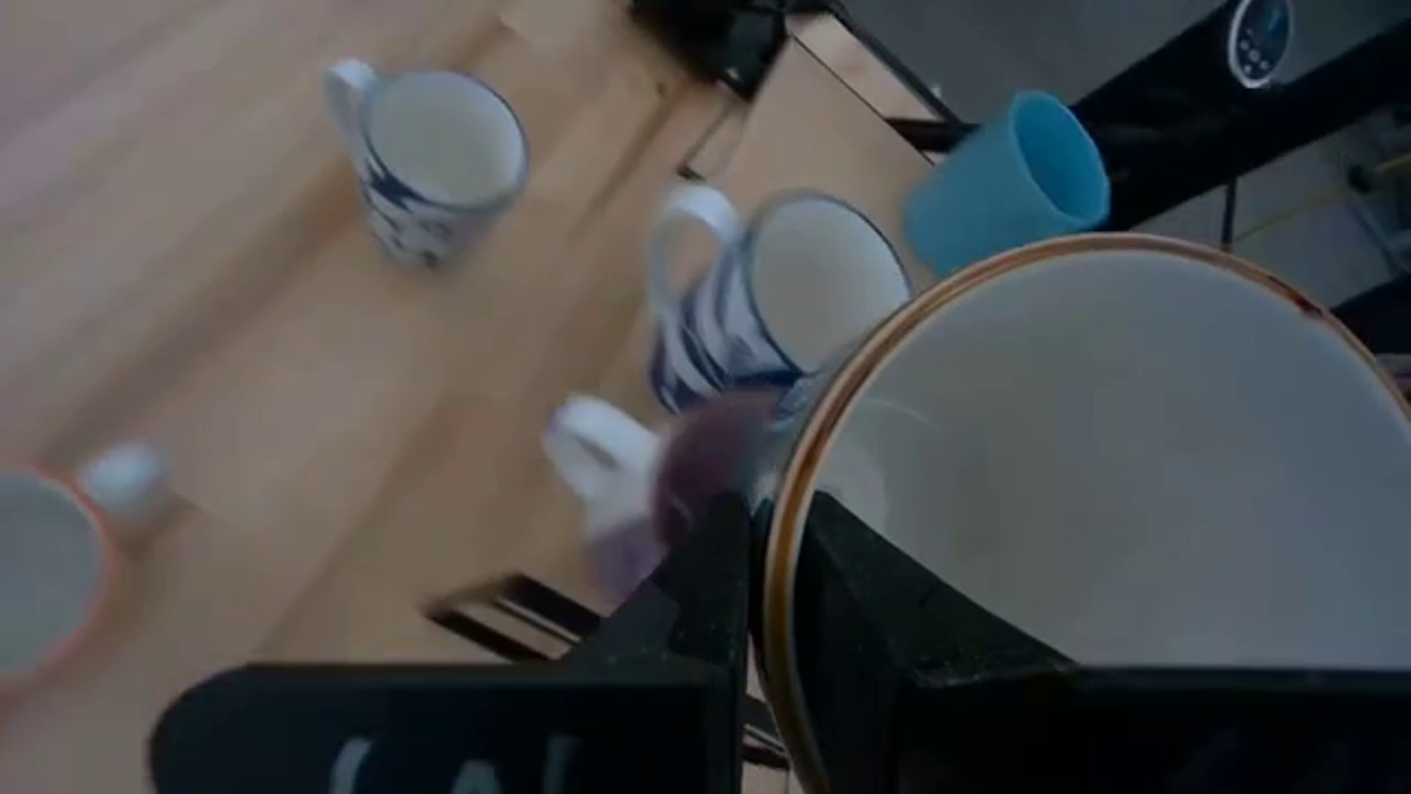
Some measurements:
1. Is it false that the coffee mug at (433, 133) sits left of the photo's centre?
no
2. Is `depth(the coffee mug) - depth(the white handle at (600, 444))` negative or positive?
positive
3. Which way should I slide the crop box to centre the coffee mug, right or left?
left
